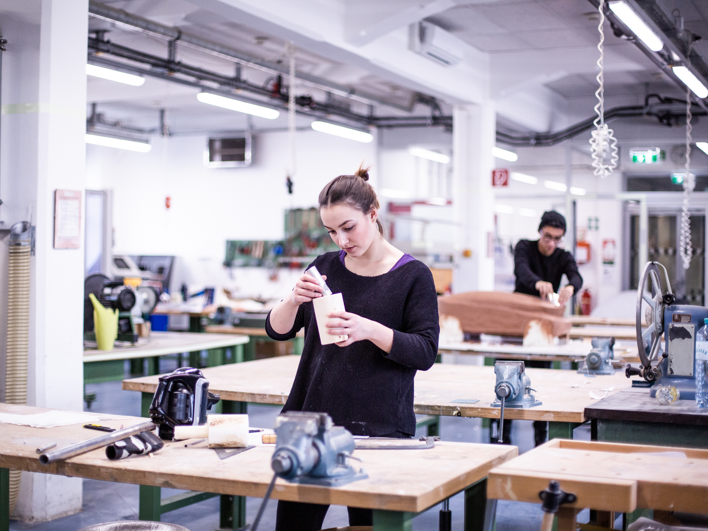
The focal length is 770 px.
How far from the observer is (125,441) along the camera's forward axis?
80.0 inches

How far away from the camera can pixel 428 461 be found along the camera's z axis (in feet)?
6.40

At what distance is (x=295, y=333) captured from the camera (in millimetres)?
2431

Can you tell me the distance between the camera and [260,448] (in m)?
2.11

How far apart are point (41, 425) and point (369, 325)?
117 centimetres

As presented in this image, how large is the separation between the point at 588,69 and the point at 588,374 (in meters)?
5.67

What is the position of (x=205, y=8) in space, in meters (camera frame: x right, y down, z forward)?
(-1.03, -1.78, 5.28)

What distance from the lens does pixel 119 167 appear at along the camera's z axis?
44.8 ft

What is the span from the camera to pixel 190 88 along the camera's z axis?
9840 millimetres

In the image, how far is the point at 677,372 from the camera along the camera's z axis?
118 inches

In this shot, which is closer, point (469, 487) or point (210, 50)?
point (469, 487)

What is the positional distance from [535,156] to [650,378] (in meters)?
11.3

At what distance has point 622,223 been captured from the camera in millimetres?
12468

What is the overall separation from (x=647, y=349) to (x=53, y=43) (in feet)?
10.5

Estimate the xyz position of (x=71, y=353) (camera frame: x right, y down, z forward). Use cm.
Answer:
(-149, 46, 401)

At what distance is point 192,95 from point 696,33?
647 cm

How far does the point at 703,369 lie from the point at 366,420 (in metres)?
1.53

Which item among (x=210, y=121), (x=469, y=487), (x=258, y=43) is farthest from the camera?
(x=210, y=121)

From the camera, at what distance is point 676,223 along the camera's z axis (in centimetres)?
1157

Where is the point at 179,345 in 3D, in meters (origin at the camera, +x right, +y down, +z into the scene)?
(-1.23, 0.56, 5.37)

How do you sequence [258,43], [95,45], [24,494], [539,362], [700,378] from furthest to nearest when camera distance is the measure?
[258,43], [95,45], [539,362], [24,494], [700,378]

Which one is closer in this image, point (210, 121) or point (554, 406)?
point (554, 406)

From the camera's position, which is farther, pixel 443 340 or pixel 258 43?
pixel 258 43
